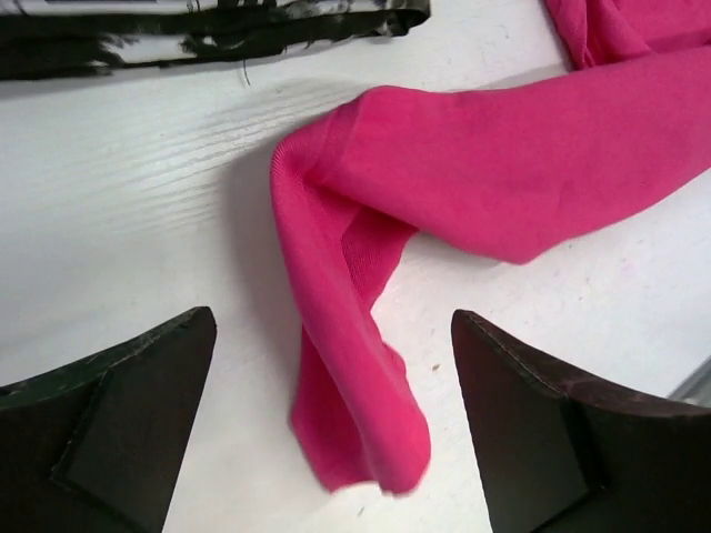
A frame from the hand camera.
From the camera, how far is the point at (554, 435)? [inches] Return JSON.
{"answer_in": 3.0}

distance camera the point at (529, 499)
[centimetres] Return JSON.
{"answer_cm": 8.7}

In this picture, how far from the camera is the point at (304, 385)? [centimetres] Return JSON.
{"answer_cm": 28.0}

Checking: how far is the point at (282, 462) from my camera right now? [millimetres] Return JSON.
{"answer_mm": 286}

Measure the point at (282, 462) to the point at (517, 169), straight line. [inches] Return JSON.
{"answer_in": 9.9}

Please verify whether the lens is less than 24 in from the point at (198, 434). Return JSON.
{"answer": true}

